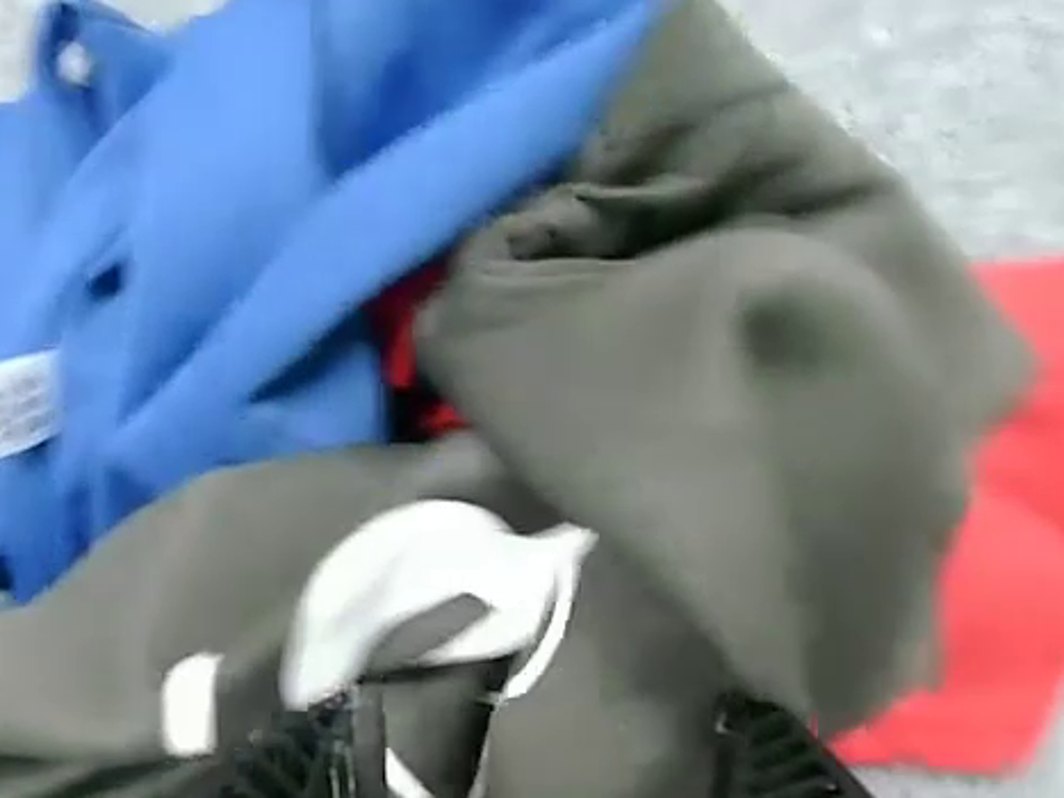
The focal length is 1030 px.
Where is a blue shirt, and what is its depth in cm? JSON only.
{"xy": [181, 233], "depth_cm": 15.1}
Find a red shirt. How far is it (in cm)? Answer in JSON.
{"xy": [1058, 484], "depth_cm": 22.1}
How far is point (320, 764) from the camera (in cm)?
11.3
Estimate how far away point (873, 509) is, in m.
0.14
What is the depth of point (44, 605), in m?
0.15
